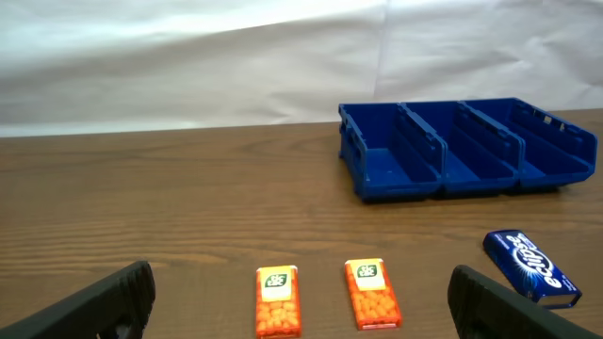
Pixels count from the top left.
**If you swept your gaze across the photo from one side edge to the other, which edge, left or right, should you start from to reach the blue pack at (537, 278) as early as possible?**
Right.

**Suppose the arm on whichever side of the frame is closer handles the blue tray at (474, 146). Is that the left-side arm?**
No.

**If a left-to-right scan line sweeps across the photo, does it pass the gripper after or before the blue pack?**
Before.

